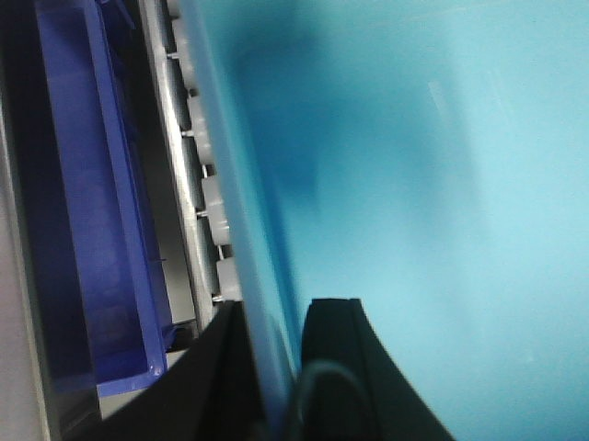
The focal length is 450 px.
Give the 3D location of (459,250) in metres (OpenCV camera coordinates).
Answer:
(0.076, 0.022, 0.198)

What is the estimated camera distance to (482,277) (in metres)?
0.197

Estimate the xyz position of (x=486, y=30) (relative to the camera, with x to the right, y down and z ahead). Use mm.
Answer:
(89, -75, 201)

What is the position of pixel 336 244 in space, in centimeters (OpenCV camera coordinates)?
(2.4, 2.0, 20.3)

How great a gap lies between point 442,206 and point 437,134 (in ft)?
0.105

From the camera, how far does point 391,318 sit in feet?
0.656

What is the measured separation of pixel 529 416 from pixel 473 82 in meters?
0.143

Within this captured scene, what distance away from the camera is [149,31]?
299mm

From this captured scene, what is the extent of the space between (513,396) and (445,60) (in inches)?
5.78

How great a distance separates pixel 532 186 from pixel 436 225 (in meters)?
0.044

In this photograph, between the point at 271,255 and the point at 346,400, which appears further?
the point at 271,255

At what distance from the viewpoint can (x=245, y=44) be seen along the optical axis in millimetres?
207

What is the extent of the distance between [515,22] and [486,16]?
13 mm

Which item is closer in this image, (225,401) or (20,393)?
(225,401)

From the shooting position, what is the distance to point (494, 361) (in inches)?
7.68

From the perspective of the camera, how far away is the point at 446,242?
0.199 meters

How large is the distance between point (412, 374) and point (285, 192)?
9.8cm

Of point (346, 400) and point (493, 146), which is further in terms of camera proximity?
point (493, 146)

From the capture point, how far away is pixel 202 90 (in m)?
0.114

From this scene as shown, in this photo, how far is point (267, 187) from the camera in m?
0.207

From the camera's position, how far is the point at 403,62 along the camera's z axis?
20.2 cm
